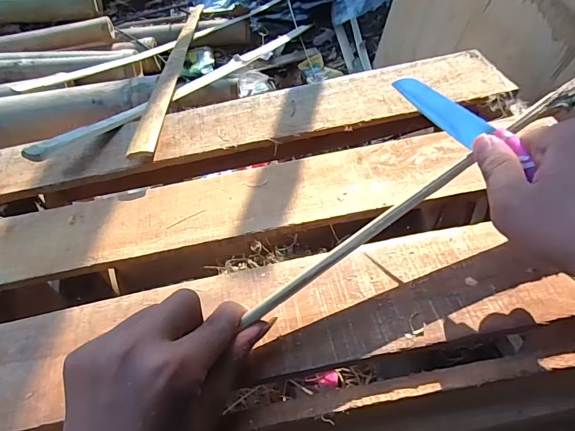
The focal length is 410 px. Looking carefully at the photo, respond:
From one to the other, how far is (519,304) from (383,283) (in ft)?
0.287

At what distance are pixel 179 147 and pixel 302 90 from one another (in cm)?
16.2

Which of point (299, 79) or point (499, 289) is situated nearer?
point (499, 289)

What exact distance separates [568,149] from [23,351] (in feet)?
1.228

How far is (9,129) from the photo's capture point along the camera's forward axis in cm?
55.9

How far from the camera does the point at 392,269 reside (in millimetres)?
317

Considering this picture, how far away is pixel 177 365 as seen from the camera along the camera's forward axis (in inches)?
7.59

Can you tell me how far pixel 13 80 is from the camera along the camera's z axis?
0.837 meters

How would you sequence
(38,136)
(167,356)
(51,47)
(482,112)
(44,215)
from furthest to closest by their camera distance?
(51,47), (38,136), (482,112), (44,215), (167,356)

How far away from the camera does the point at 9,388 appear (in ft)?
0.879

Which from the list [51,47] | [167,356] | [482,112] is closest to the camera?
[167,356]

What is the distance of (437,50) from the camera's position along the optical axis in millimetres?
762

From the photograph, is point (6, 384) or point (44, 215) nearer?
point (6, 384)

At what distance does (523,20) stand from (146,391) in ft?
2.067

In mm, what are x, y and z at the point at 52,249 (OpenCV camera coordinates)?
(-211, 31, 346)

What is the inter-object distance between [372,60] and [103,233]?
0.865 metres

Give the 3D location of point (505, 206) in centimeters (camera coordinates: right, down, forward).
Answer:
(12.3, -0.5, 24.8)

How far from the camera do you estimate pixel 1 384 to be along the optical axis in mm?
270

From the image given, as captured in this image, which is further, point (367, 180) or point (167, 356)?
point (367, 180)

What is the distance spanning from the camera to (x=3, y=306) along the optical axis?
14.47 inches

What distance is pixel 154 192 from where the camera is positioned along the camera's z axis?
39.6cm

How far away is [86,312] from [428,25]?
0.766 m

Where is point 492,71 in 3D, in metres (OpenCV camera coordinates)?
(0.226, -0.161, 0.486)
